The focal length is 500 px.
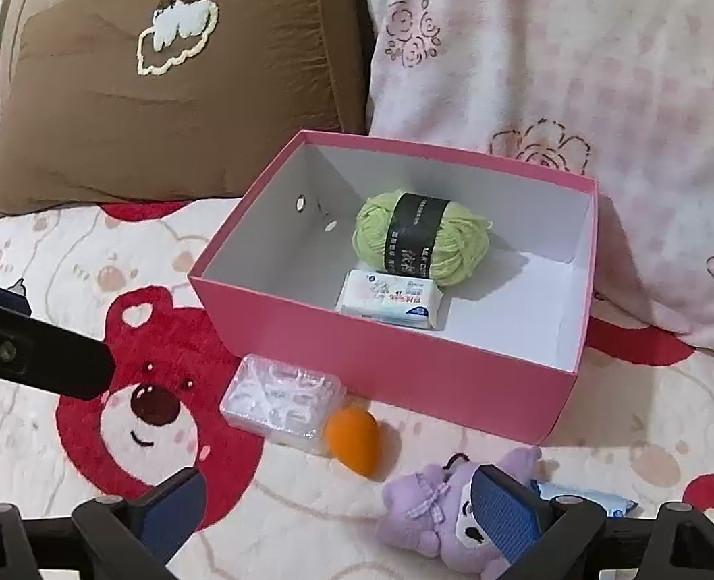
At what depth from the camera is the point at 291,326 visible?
1.164 ft

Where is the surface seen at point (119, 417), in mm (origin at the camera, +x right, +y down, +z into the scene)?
(-215, 111, 406)

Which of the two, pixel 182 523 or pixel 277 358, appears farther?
pixel 277 358

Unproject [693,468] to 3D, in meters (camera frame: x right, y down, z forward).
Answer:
(0.274, 0.132, 0.319)

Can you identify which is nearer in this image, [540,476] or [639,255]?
[540,476]

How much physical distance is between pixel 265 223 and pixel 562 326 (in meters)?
0.282

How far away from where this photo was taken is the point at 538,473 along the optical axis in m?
0.342

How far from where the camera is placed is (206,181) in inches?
22.46

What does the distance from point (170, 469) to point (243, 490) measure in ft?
0.224

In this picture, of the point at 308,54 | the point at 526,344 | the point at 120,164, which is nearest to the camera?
the point at 526,344

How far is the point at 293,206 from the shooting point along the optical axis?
49.9 cm

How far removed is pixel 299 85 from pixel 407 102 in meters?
0.113

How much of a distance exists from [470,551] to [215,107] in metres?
0.495

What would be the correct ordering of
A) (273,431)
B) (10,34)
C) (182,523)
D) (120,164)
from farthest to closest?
1. (10,34)
2. (120,164)
3. (273,431)
4. (182,523)

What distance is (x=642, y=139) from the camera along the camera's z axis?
366 mm

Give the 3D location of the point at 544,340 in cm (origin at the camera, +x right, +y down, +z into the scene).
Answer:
(16.5, 4.1, 41.8)

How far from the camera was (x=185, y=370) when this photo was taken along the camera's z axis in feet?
1.422

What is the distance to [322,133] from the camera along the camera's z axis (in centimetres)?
47.0

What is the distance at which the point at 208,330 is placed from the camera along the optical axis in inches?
18.22

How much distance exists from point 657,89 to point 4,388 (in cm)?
68.6

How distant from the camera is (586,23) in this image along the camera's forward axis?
1.126ft

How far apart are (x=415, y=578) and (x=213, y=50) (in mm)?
536

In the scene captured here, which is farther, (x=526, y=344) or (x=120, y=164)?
(x=120, y=164)
